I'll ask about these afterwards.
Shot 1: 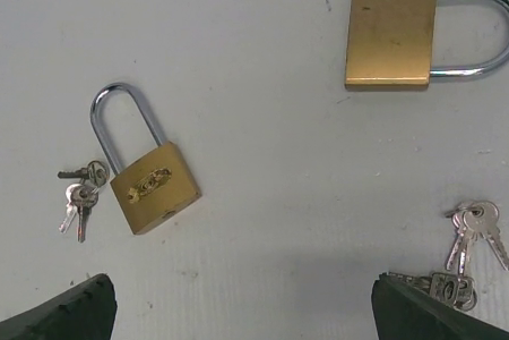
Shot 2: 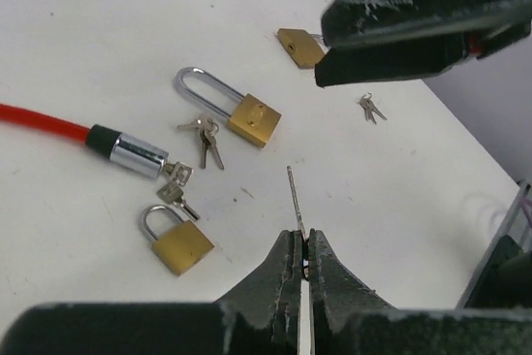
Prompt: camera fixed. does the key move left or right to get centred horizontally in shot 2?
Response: Right.

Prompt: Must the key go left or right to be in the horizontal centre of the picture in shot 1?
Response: Right.

